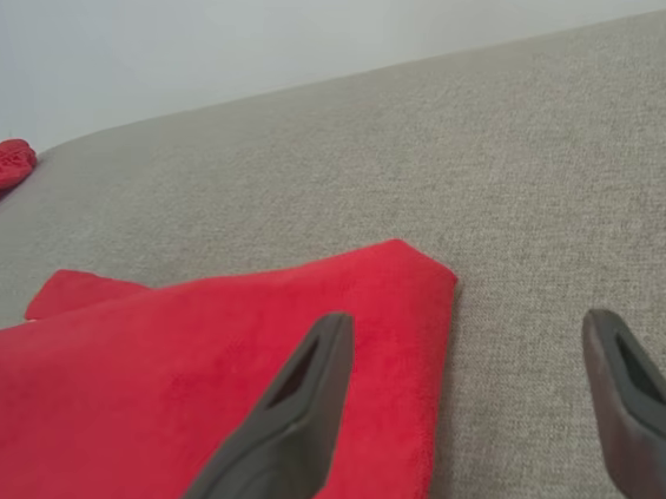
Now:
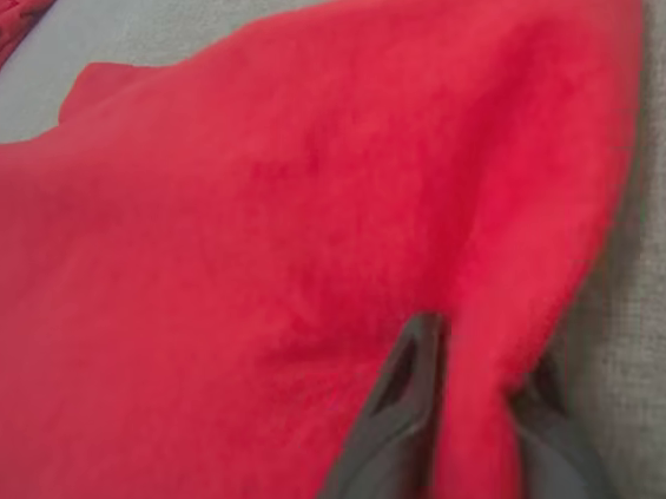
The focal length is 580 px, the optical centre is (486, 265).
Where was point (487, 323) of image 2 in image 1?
out of view
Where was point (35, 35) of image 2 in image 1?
out of view
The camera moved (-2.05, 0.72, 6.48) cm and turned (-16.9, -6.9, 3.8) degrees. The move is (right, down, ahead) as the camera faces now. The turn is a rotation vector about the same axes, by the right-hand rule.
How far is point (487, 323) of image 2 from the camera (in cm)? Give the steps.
Match in image 1: out of view, so can't triangulate
Estimated depth ~ 8.7 cm
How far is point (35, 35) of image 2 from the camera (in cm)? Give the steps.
Match in image 1: out of view, so can't triangulate
Estimated depth ~ 37.3 cm
